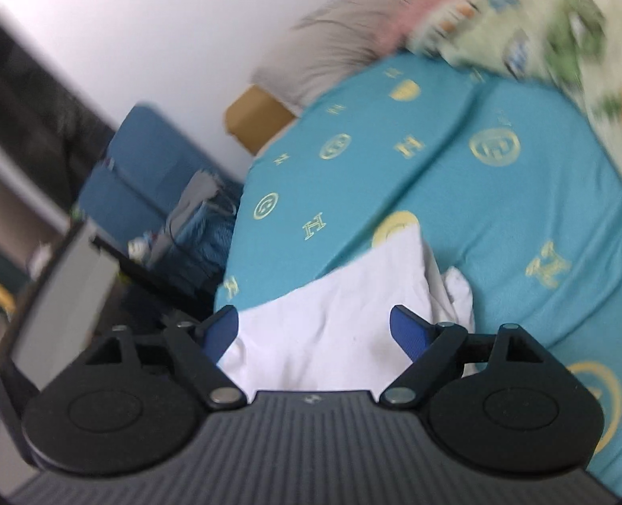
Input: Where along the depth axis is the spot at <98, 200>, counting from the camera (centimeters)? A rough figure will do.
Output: 125
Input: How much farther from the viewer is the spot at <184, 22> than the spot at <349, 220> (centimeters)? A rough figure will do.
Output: 41
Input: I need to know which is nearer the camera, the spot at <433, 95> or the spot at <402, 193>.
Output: spot at <402, 193>
